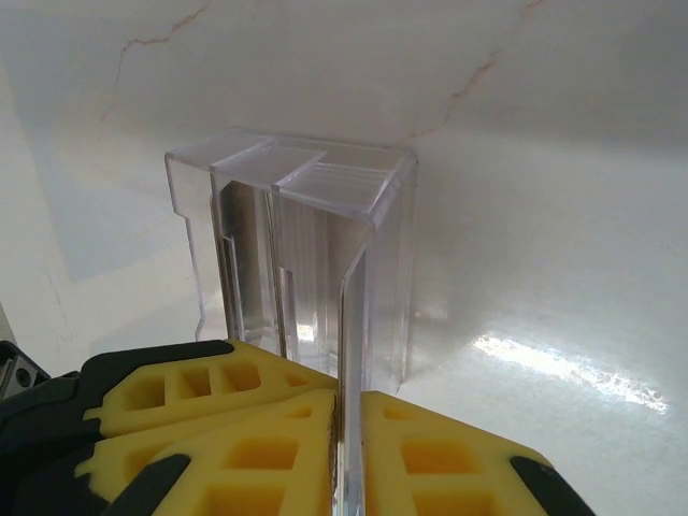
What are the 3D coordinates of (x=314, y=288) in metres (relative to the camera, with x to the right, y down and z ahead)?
(-0.010, 0.012, 0.161)

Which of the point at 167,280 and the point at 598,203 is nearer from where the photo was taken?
the point at 598,203

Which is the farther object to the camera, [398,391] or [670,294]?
[398,391]

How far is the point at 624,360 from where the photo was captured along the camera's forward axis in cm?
12.9

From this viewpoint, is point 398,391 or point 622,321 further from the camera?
point 398,391

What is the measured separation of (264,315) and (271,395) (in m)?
0.065

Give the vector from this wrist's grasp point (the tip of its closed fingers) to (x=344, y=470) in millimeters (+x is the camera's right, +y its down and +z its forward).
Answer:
(-1, 19, 9)

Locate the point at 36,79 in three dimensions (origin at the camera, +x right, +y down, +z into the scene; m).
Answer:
(-0.205, -0.120, 0.280)

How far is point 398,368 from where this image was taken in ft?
0.590

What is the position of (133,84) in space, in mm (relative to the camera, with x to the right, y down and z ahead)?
(-110, -92, 221)

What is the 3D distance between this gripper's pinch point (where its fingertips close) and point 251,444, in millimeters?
28

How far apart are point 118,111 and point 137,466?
0.693 feet

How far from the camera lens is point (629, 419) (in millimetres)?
134

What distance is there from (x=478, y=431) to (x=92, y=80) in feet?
0.894

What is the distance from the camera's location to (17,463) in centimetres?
9.2

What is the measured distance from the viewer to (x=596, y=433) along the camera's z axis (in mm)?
142

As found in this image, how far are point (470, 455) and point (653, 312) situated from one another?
0.089 metres

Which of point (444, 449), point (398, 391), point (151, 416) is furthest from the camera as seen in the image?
point (398, 391)

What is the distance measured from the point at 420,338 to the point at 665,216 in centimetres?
9.2

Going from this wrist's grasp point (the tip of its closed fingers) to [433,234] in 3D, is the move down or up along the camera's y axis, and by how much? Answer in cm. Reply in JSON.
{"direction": "up", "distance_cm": 4.2}

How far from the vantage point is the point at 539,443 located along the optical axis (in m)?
0.156

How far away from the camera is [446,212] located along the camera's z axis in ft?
0.478

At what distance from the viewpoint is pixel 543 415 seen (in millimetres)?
151

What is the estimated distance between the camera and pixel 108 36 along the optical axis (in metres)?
0.219

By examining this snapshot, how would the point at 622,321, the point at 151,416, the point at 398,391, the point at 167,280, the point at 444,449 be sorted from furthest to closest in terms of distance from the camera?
1. the point at 167,280
2. the point at 398,391
3. the point at 622,321
4. the point at 151,416
5. the point at 444,449

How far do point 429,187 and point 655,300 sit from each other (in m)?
0.074

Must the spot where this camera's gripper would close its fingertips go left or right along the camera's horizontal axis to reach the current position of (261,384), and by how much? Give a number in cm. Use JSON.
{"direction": "left", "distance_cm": 2.3}
